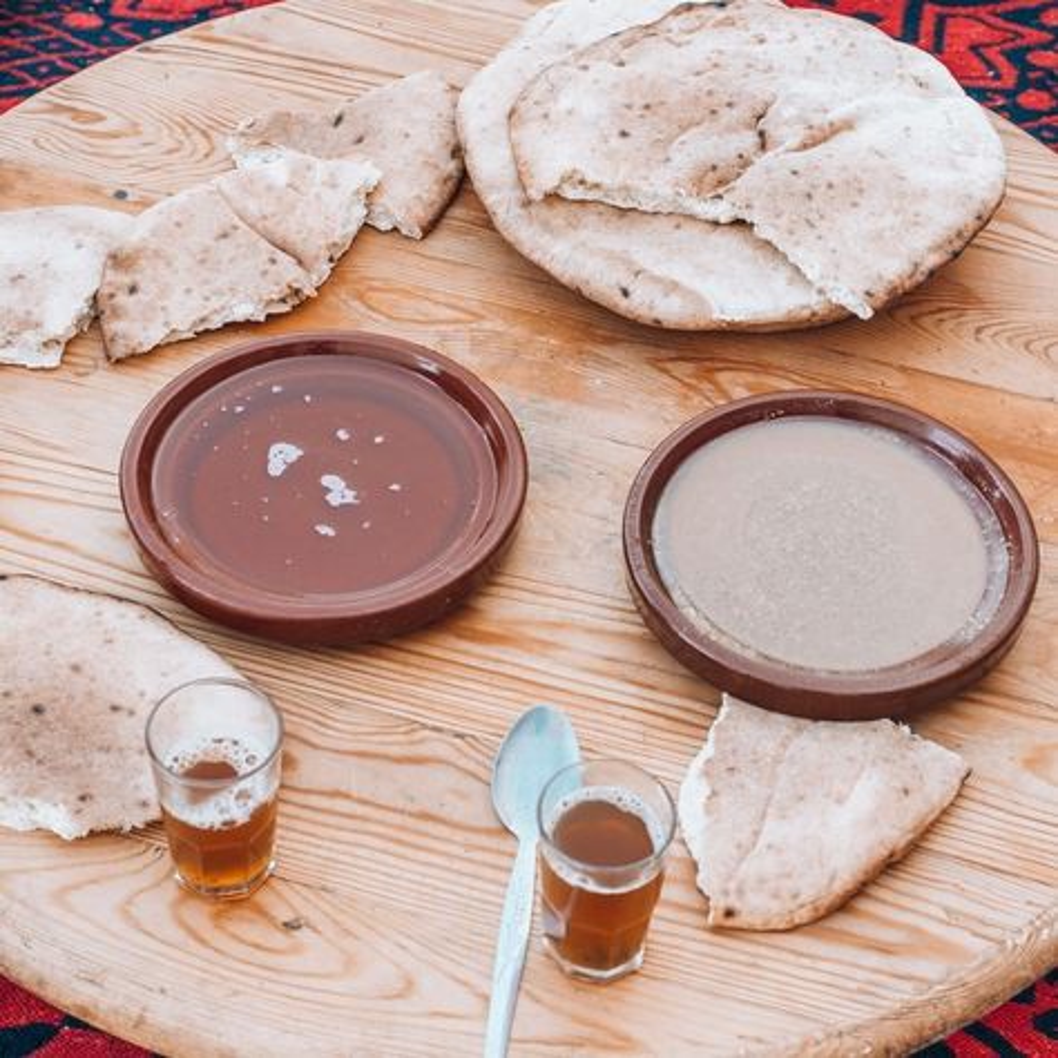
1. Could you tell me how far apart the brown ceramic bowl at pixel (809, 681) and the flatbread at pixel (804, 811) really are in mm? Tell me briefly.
My estimate is 57 mm.
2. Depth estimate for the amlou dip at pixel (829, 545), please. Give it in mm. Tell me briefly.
Looks like 1051 mm.
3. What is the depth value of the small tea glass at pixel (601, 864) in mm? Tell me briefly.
896 mm.
